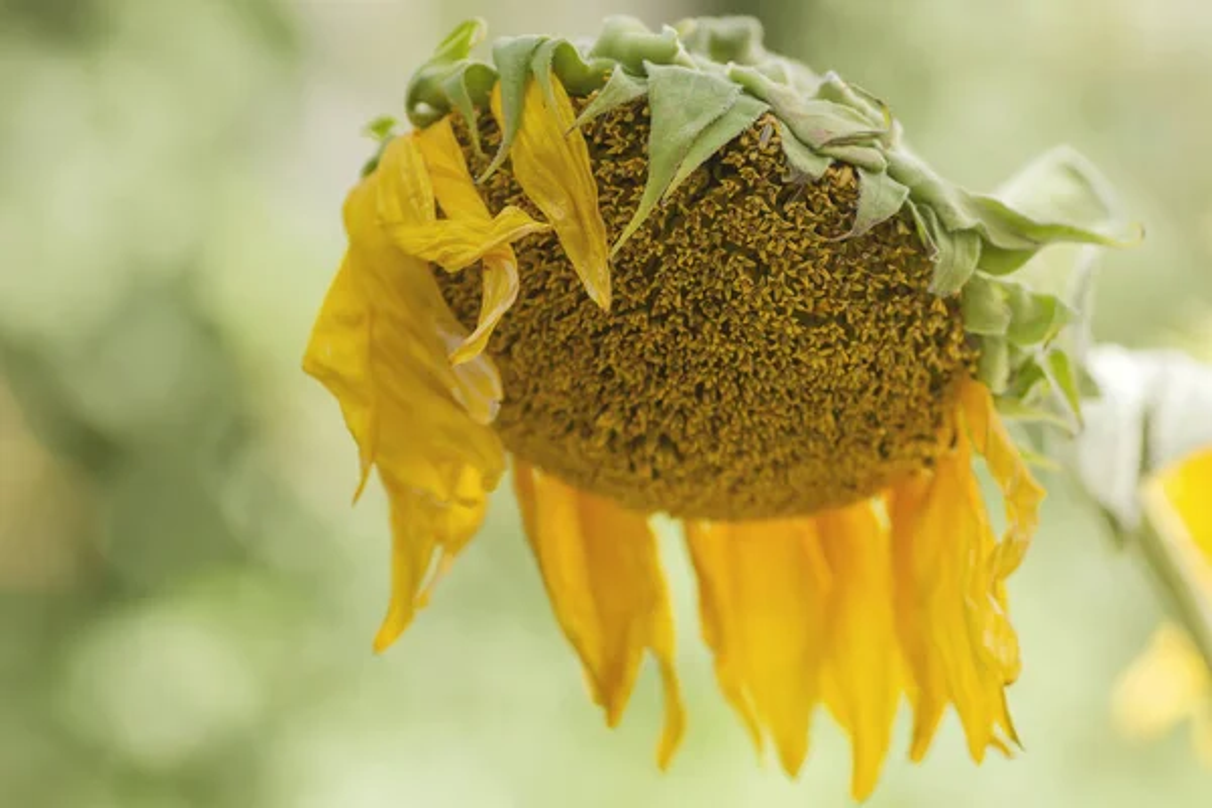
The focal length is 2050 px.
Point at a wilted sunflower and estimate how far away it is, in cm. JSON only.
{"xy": [699, 370], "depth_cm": 44.9}
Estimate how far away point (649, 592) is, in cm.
53.1
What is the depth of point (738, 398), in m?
0.45
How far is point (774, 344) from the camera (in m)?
0.44
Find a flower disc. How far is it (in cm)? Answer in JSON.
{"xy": [724, 338], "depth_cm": 43.9}
